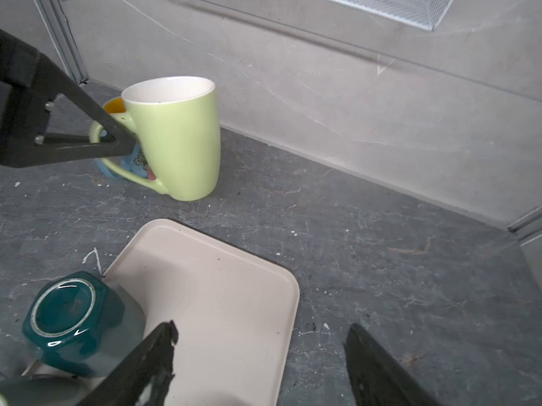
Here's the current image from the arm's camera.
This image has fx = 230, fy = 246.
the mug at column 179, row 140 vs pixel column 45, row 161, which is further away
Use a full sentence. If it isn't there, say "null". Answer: Checking the mug at column 179, row 140 against pixel column 45, row 161, the farther from the camera turns out to be the mug at column 179, row 140.
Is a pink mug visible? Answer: Nope.
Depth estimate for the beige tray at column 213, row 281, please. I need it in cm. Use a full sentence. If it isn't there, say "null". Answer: In this image, the depth of the beige tray at column 213, row 281 is roughly 34.2 centimetres.
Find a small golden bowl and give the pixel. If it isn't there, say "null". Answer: null
